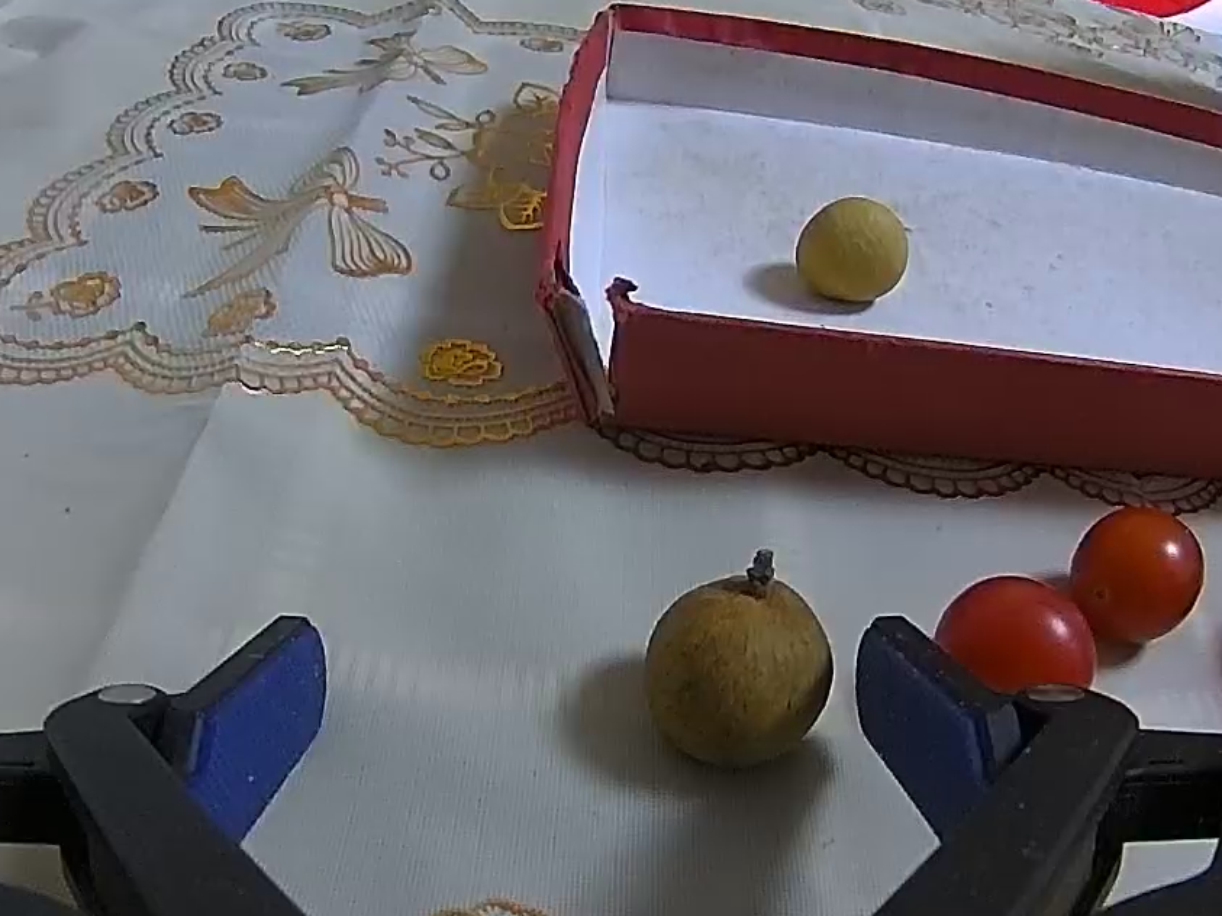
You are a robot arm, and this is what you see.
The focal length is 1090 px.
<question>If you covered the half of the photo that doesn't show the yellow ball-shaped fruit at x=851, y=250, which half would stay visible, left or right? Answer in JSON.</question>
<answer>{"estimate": "right"}</answer>
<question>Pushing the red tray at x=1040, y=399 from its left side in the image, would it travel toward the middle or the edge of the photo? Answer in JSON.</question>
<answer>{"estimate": "the edge"}</answer>
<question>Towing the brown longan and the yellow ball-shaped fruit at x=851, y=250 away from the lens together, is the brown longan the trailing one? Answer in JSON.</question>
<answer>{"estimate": "yes"}</answer>
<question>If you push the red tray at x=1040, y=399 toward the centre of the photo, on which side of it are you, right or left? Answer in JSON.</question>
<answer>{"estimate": "right"}</answer>
